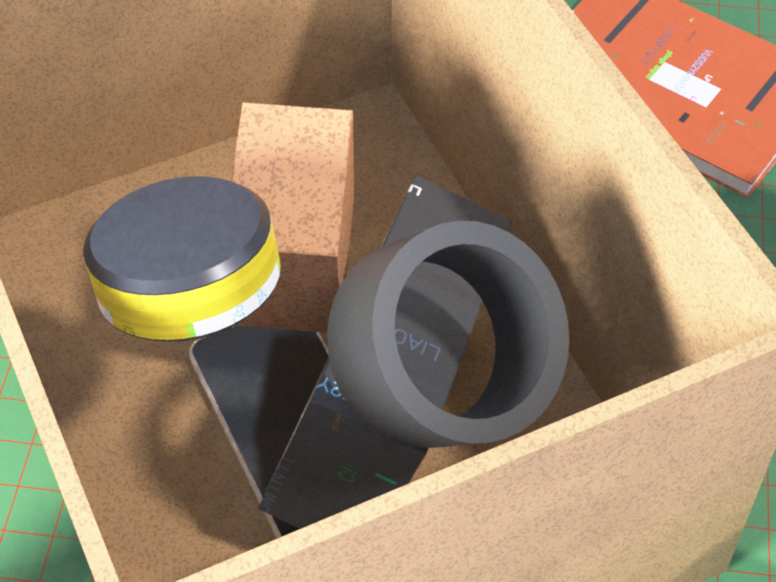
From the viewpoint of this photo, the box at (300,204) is 715 mm away.
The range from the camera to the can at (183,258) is 640 mm.
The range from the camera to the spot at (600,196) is 731 mm.
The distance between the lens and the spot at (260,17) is 881 mm.
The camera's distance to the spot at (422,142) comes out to 946 mm.
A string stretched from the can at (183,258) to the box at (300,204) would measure 93 mm.
